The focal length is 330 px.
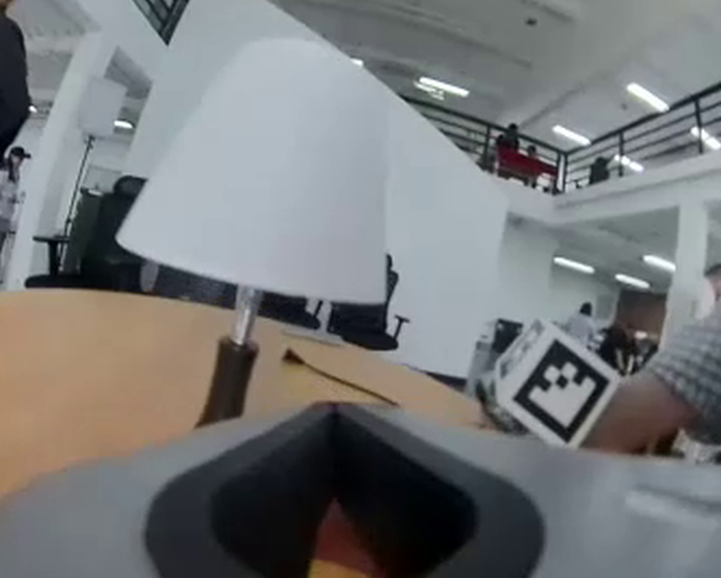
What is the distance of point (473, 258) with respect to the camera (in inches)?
124.81

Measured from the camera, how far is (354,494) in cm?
10.5

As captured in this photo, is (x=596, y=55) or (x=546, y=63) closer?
(x=596, y=55)

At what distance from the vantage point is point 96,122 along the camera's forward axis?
164.4 cm

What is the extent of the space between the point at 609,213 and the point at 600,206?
16.0cm

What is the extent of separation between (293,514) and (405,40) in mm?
6470

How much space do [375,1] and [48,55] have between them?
4630 millimetres

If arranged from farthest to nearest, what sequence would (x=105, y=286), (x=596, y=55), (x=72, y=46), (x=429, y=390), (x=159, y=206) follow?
(x=596, y=55)
(x=72, y=46)
(x=105, y=286)
(x=429, y=390)
(x=159, y=206)

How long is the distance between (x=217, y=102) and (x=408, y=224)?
2.894m

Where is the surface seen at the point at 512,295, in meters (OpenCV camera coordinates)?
(2.278, 0.130, 4.789)

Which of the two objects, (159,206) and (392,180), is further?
(392,180)

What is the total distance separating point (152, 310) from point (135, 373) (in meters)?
0.331

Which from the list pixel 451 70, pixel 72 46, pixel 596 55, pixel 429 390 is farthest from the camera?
pixel 451 70

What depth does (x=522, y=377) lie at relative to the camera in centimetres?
20.7

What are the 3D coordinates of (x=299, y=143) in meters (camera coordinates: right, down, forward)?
(-0.034, -0.083, 0.171)

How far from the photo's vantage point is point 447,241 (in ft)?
10.115

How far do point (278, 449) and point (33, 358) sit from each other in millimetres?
441

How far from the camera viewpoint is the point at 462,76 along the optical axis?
5.152 metres

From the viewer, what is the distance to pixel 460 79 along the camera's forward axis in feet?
16.975

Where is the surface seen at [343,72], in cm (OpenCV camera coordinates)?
(-0.8, -14.1, 18.4)

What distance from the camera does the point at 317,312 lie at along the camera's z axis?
270.9cm

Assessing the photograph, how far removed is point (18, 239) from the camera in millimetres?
1664

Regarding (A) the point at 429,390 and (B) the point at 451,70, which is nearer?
(A) the point at 429,390
